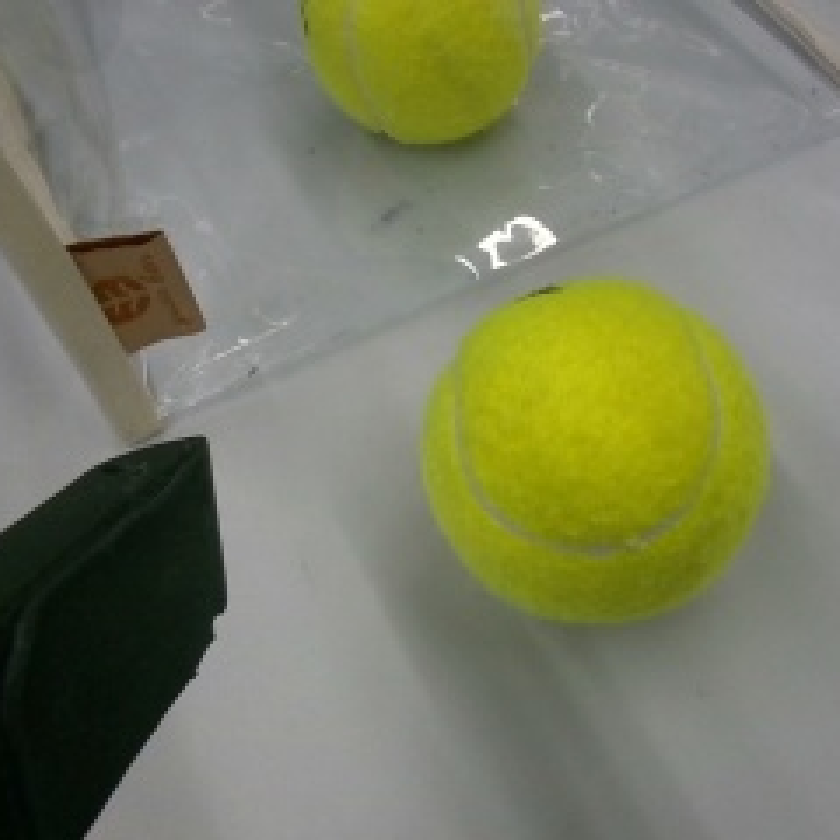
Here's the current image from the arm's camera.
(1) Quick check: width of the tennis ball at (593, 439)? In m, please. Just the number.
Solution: 0.060
